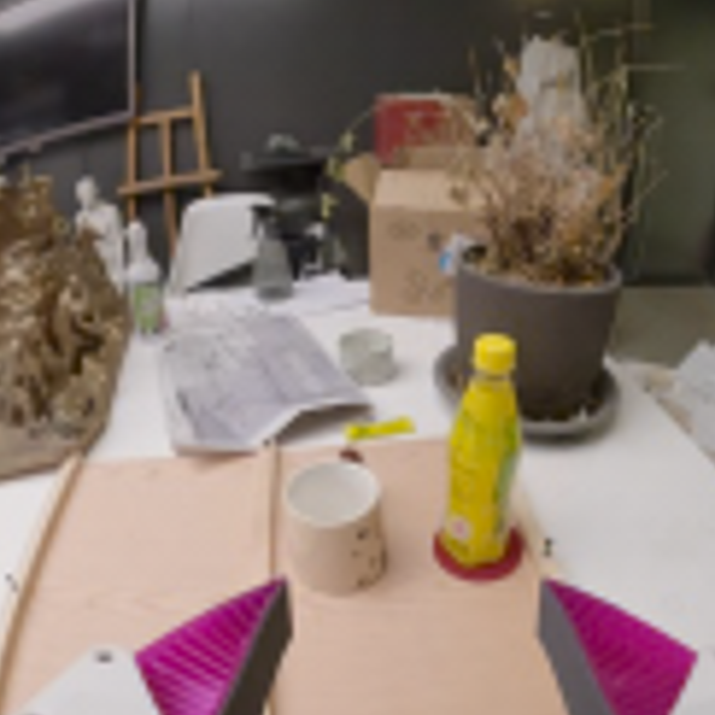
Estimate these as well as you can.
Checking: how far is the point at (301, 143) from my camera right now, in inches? 94.2 inches.
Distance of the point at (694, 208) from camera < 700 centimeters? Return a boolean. True
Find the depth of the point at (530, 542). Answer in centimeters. 46.2 centimeters.
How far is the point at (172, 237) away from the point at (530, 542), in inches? 96.1 inches.
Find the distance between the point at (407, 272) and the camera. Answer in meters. 0.953 meters.
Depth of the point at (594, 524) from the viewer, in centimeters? 49.2 centimeters.
